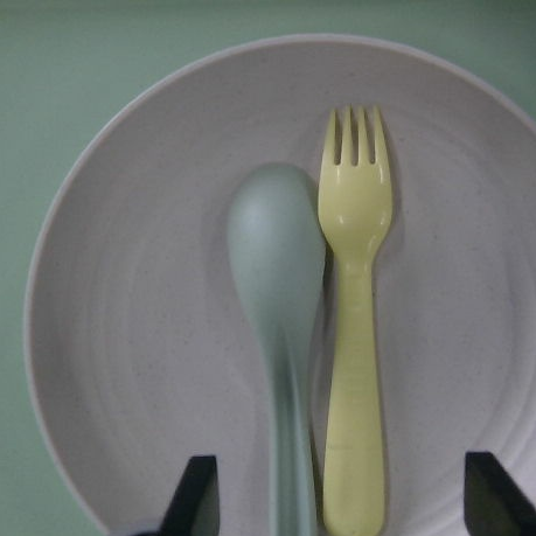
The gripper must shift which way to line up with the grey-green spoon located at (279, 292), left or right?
left
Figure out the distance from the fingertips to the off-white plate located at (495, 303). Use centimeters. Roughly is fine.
9 centimeters
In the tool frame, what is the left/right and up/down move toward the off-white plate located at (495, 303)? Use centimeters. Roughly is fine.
right by 6 centimeters / up by 5 centimeters
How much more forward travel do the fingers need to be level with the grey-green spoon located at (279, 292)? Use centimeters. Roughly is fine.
4 centimeters
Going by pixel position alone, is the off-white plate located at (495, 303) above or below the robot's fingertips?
above
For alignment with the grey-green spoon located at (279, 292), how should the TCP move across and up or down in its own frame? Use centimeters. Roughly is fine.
left by 2 centimeters / up by 5 centimeters
